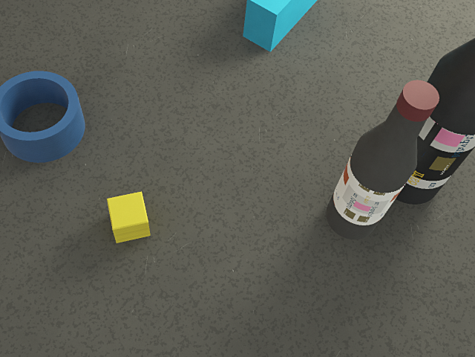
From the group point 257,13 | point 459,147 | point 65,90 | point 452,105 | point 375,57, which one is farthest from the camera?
point 375,57

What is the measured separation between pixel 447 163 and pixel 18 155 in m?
0.48

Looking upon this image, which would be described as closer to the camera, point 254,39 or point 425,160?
point 425,160

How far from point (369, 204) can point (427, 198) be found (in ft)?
0.44

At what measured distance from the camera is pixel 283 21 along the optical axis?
755mm

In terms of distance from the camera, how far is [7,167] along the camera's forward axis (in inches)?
26.16

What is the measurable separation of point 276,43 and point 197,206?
269 mm

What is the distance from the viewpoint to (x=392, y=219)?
668 millimetres

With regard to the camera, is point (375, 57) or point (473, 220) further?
point (375, 57)

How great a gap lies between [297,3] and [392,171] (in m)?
0.34

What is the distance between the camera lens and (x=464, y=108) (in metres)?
0.52

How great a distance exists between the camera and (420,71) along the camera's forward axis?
2.565 ft

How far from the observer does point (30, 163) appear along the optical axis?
0.67 m

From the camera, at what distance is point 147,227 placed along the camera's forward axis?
61.5cm

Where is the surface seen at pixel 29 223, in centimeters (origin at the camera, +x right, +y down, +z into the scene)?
(-23.1, 5.0, 63.3)

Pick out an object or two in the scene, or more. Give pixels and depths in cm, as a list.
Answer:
- cube (128, 217): 60.4 cm

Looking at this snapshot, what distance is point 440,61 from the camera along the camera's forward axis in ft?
1.77

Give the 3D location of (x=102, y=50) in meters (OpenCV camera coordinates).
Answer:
(-0.180, -0.171, 0.760)
